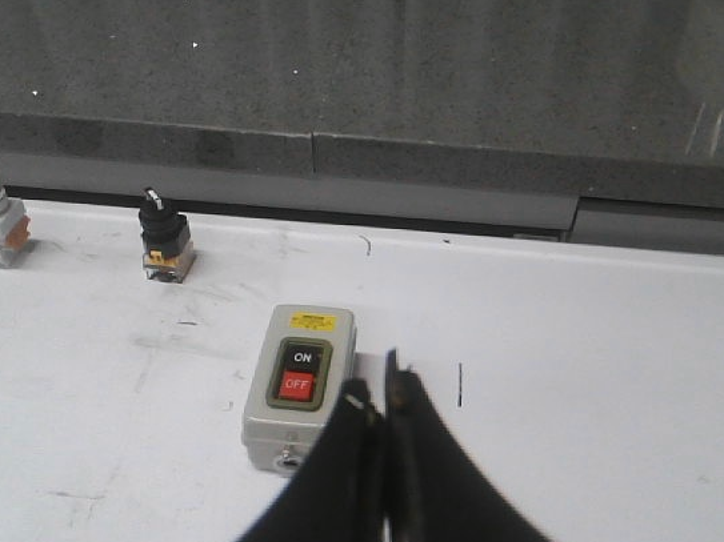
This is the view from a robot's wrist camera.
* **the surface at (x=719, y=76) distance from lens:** 586mm
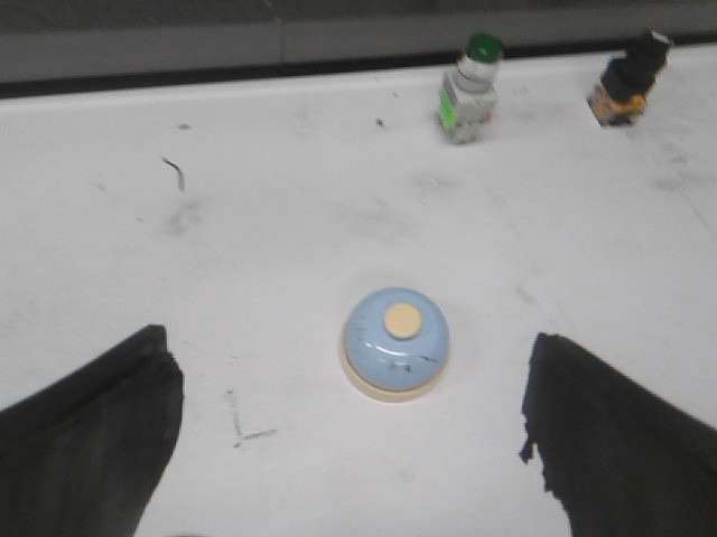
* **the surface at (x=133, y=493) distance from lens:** 88mm
